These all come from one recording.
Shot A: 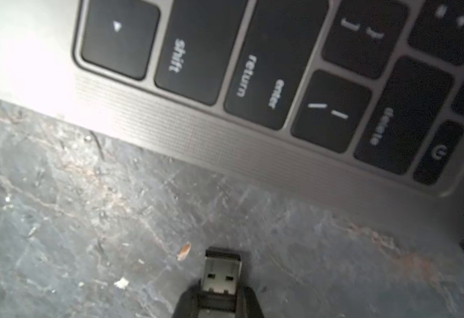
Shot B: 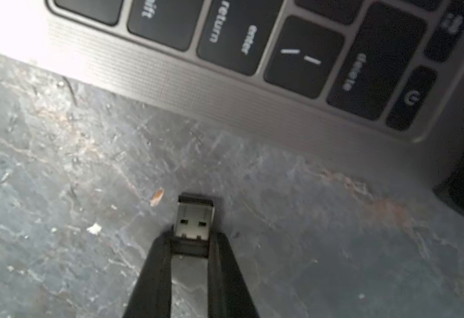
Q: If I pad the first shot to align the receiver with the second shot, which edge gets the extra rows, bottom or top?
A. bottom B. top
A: A
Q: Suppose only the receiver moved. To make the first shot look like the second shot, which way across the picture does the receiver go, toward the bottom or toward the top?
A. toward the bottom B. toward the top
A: B
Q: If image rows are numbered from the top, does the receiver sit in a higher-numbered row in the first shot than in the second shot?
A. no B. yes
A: B
